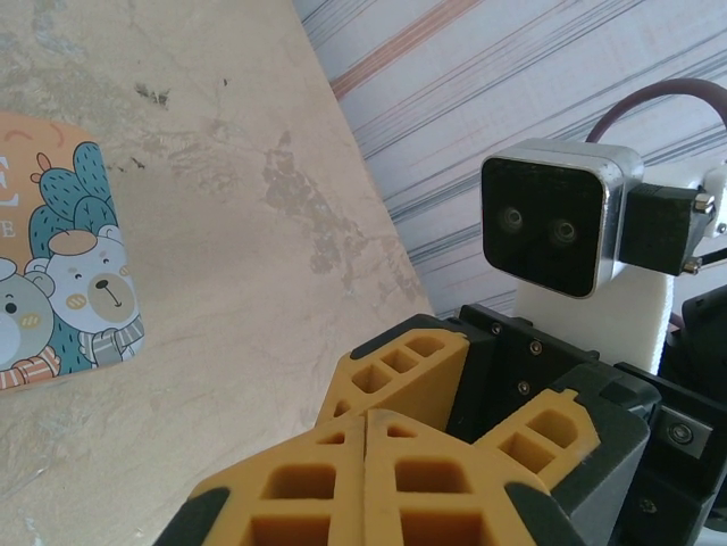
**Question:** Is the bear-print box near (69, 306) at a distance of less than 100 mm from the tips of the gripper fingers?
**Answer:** No.

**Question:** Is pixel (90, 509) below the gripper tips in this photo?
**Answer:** Yes.

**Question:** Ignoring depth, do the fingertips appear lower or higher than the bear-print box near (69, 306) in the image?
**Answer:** Lower.

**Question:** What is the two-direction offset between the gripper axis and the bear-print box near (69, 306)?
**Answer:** Left 138 mm and down 33 mm.

